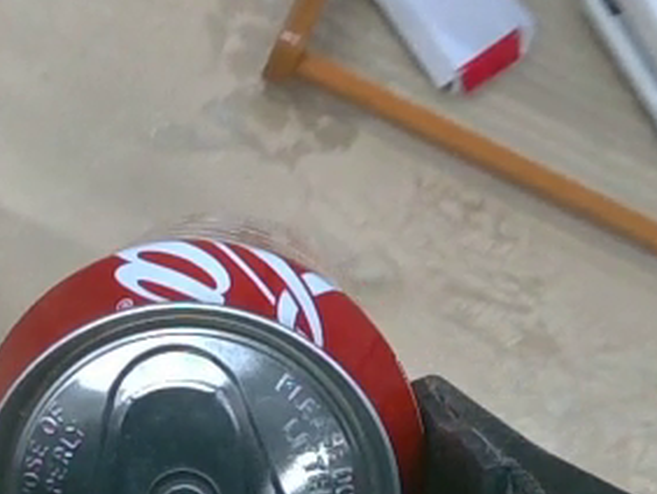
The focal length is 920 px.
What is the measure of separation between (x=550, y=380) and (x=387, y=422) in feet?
1.00

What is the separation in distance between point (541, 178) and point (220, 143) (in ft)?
0.46

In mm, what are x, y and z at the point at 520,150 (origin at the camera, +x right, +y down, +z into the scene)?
(87, -44, 439)

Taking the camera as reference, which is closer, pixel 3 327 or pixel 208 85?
pixel 3 327

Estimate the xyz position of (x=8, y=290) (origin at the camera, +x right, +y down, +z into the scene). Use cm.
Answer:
(-12.7, 1.7, 35.1)

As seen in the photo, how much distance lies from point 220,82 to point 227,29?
2.7 centimetres

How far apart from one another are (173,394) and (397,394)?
0.103ft

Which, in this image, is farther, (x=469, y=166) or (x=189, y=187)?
(x=469, y=166)

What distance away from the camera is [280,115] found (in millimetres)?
410

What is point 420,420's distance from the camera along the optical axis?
0.432 ft

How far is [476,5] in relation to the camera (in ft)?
1.41

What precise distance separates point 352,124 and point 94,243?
12.9cm

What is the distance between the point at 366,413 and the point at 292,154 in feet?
0.97

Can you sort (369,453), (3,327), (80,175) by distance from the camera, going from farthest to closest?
(80,175) → (3,327) → (369,453)

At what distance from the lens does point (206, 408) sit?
11.4 centimetres

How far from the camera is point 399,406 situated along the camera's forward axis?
0.411 feet

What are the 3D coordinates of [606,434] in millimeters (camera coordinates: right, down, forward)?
(119, 82, 409)

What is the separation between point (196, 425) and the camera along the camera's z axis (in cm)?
11.4

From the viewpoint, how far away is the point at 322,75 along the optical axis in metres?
0.39

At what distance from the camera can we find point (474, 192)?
427 mm

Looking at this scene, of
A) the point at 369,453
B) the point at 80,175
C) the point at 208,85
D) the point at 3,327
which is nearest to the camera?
the point at 369,453

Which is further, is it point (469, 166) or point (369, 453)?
point (469, 166)

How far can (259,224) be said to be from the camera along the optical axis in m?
0.39
